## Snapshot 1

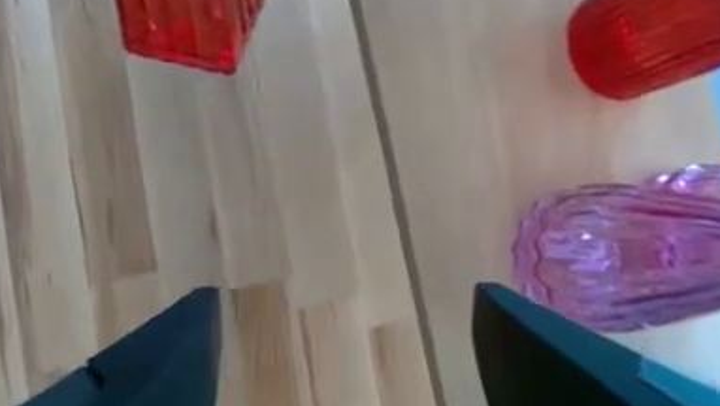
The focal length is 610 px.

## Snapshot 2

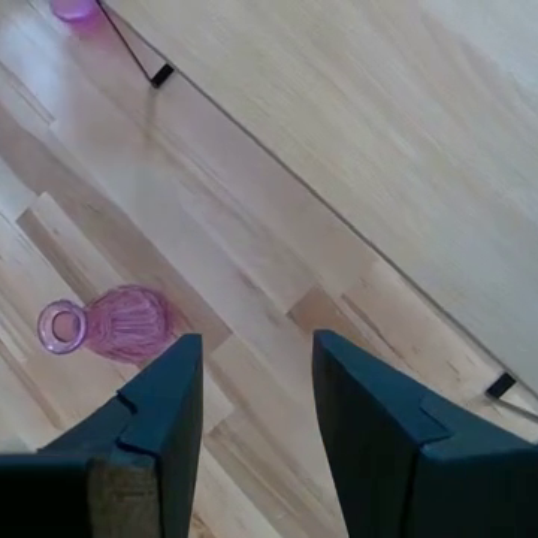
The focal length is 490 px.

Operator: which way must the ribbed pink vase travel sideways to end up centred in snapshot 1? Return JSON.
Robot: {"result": "left"}
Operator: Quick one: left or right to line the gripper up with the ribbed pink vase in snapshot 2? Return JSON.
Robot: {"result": "left"}
